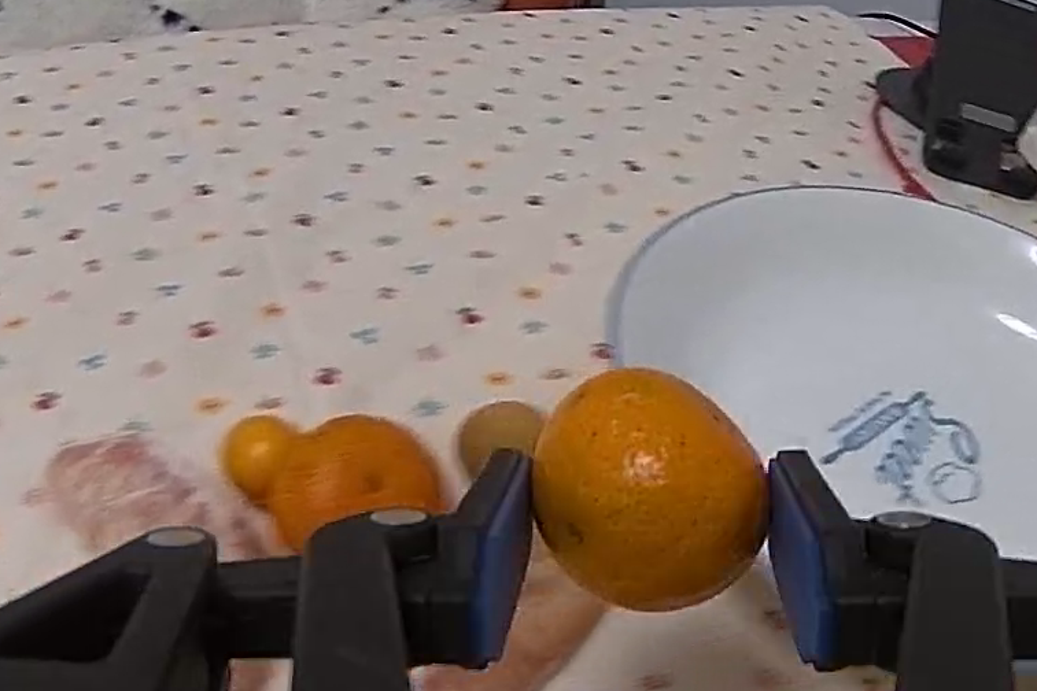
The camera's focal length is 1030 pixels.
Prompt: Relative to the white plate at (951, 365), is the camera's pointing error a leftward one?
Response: Yes

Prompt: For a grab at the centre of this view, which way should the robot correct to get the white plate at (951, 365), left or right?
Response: Right

